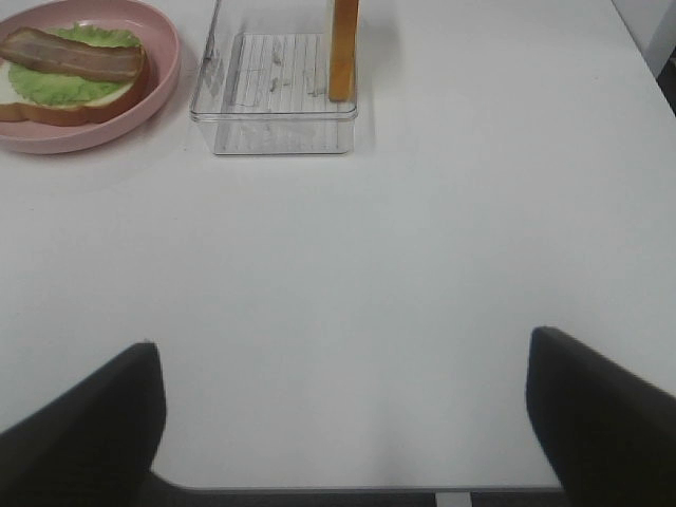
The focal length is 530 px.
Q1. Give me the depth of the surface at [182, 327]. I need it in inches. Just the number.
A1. 14.2

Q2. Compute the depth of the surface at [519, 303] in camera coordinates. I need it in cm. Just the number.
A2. 36.6

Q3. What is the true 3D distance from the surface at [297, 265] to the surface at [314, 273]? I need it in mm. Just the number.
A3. 14

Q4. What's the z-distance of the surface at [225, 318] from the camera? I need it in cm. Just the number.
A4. 36.4

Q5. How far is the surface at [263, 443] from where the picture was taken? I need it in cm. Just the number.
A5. 31.6

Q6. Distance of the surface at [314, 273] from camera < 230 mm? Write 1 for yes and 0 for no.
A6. 0

